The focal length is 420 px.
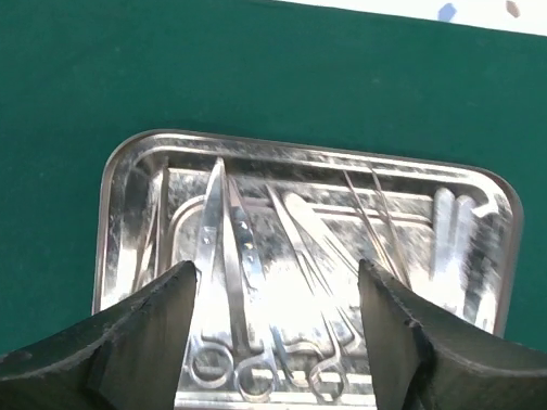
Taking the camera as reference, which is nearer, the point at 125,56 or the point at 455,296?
the point at 125,56

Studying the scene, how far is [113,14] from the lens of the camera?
232 millimetres

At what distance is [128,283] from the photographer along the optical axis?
0.249 metres

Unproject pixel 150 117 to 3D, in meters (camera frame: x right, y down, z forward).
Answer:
(-0.069, -0.049, 0.240)

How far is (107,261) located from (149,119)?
0.084m

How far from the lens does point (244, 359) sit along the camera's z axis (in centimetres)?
25.9

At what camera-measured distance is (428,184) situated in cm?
25.2

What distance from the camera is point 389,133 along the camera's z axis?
0.817 ft

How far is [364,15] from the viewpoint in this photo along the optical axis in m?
0.239

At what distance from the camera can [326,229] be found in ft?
0.830

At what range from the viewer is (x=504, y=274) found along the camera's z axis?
26.2 cm

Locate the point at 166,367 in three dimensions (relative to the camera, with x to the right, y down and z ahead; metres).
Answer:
(-0.028, 0.043, 0.114)

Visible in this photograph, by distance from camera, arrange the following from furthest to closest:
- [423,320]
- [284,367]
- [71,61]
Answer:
[284,367] > [71,61] > [423,320]

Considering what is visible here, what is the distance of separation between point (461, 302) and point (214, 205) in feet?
0.548

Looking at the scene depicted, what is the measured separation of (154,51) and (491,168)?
0.212 m

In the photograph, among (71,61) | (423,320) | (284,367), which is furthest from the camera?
(284,367)

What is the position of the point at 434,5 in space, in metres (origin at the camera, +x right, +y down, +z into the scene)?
(0.096, -0.118, 0.242)

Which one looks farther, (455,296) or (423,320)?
(455,296)

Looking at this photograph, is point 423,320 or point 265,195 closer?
point 423,320

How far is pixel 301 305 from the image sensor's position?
258 millimetres

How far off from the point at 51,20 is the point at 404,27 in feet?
0.644

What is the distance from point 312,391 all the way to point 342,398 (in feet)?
0.067

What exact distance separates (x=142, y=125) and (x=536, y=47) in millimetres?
242
